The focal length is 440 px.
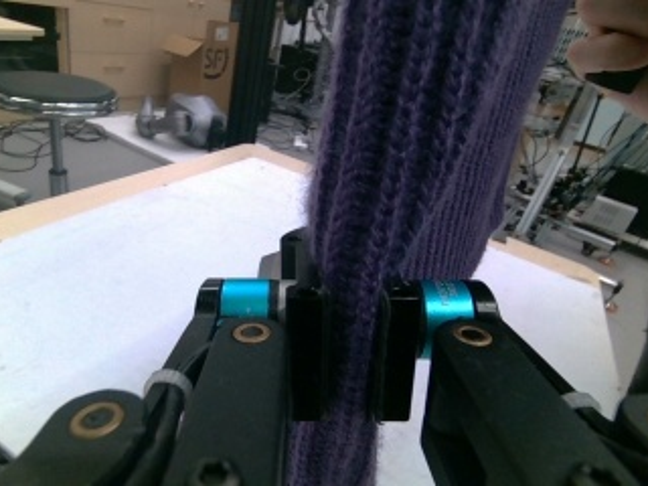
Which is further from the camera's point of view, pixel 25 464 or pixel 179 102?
pixel 179 102

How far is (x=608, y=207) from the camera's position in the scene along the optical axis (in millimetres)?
2570

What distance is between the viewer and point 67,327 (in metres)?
0.30

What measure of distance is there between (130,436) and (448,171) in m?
0.07

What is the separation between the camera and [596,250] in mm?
2634

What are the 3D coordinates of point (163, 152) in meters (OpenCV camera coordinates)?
(-0.873, -0.489, 2.321)

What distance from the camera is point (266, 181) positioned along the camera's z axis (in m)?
0.61

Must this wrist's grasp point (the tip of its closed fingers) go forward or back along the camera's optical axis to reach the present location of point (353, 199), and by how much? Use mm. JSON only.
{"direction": "back", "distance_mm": 31}

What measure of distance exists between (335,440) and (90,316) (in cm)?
27.7

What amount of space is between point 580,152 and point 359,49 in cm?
332.3

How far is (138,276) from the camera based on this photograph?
1.197 ft

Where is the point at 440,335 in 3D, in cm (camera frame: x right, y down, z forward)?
(1.9, 1.5, 7.5)

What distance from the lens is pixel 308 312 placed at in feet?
0.27

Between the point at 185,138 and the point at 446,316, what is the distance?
256.2cm

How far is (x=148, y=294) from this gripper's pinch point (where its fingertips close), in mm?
276

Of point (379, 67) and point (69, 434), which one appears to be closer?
point (69, 434)

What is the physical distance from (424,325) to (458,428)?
1.9 centimetres

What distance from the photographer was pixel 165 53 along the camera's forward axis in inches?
117.56

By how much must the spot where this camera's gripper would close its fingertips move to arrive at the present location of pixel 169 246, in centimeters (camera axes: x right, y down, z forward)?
(-15.1, -0.5, 30.1)

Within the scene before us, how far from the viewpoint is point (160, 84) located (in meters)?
3.06

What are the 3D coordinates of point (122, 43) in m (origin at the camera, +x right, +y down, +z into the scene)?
(-1.277, -1.266, 2.684)

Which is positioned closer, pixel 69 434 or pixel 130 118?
pixel 69 434

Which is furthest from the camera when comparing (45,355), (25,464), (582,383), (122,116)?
(122,116)

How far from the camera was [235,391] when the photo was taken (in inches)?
2.28

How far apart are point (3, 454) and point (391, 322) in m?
0.24

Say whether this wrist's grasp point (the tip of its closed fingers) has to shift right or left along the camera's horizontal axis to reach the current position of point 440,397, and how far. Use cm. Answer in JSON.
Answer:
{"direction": "right", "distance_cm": 1.8}

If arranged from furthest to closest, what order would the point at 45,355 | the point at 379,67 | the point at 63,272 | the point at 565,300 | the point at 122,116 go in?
the point at 122,116 → the point at 565,300 → the point at 63,272 → the point at 45,355 → the point at 379,67
